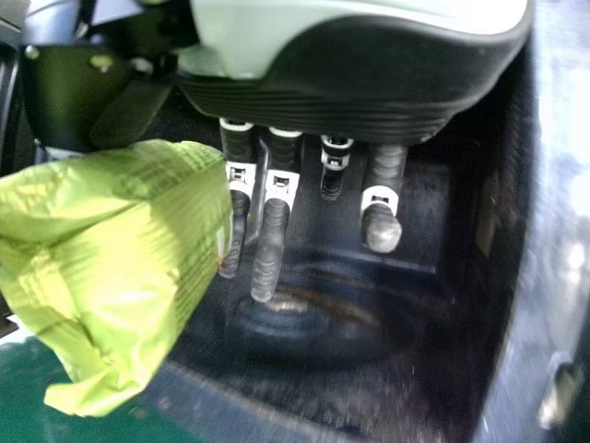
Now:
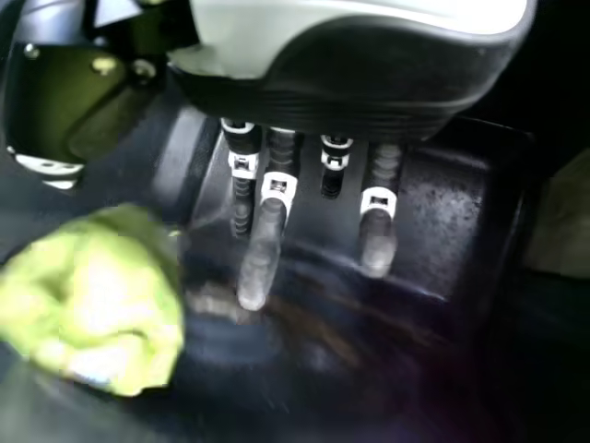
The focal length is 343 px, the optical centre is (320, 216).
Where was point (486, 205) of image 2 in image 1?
[451, 199]
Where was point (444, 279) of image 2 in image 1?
[431, 257]
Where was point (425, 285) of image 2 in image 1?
[417, 263]
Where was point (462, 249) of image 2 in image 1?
[440, 233]
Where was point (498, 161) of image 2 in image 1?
[457, 165]
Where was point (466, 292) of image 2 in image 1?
[447, 264]
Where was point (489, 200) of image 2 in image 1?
[453, 196]
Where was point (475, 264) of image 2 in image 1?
[450, 243]
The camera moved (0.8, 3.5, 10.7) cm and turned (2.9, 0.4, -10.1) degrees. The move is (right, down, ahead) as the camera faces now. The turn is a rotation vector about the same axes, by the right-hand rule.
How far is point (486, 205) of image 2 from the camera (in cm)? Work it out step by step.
In image 1: (451, 199)
Lens distortion: too large to triangulate
Estimated depth ≈ 27.8 cm
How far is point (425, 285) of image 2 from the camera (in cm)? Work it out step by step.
In image 1: (417, 263)
Lens distortion: small
Without the rotation = (417, 263) rotated by (-2.9, -0.4, 10.1) degrees = (404, 297)
Parallax in x = 404 - 425 = -21 px
Pixels from centre = 404 - 320 = 84 px
Depth = (focal length × move right - pixels from centre × move ahead) / parallax = (343 × 0.8 - 84 × 10.7) / (-21) = (274.4 - 898.8) / (-21) = -624.4 / (-21) = 29.7 cm
